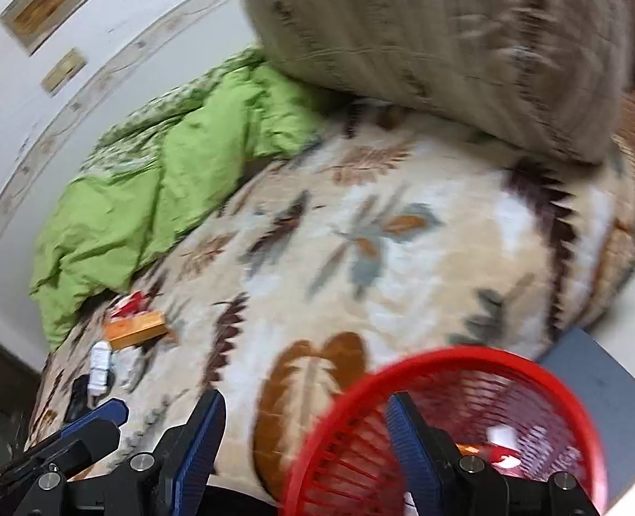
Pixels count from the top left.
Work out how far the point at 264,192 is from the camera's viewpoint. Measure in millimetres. I'd estimate 663mm.
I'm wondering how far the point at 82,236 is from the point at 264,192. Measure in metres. About 0.511m, straight-line.
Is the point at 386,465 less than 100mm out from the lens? no
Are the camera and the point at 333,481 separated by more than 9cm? yes
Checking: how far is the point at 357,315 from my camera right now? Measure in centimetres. 29.5cm or so.
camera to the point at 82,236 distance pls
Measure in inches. 28.6in or so.
